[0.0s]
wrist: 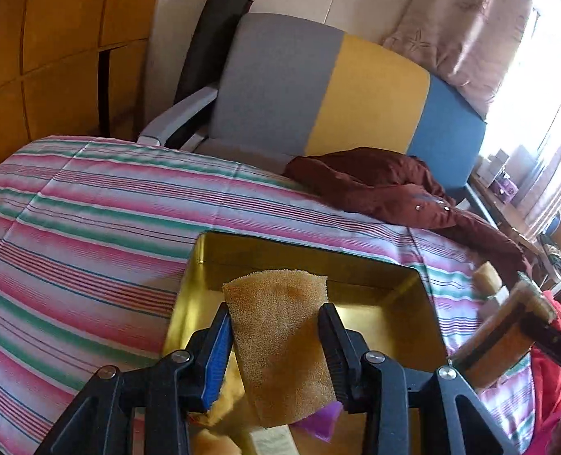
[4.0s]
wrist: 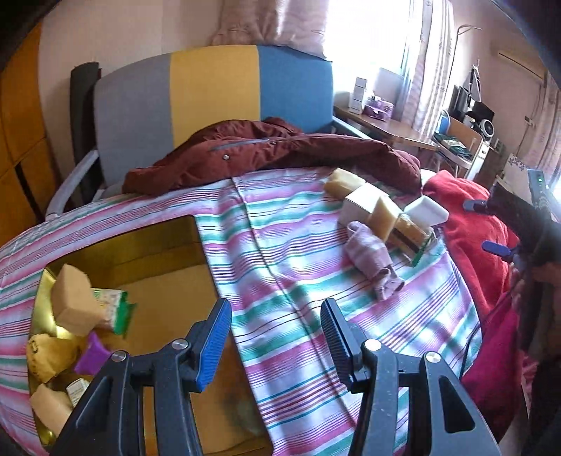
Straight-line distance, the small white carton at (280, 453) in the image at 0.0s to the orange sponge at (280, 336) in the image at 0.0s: 115 mm.
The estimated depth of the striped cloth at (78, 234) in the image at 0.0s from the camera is 252 mm.
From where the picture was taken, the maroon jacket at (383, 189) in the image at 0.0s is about 385 mm away.
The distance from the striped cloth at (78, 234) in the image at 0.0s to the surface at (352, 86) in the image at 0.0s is 907 mm.
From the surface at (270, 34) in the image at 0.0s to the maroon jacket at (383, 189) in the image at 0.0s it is 743 mm.
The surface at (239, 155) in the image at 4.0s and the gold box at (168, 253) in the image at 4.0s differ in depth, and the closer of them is the gold box at (168, 253) in the image at 4.0s.
